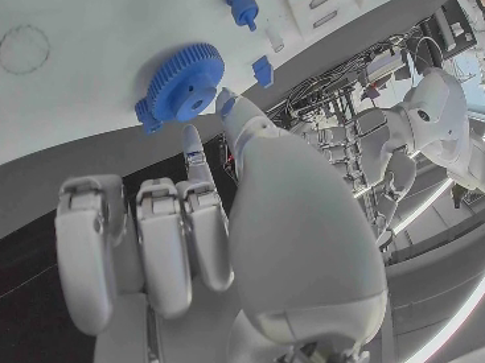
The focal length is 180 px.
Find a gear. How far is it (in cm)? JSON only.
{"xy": [180, 82], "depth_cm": 10.8}
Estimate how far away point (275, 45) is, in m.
0.13
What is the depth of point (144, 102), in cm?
12.3
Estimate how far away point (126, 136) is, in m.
0.18
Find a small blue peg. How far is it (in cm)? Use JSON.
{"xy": [241, 5], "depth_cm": 7.6}
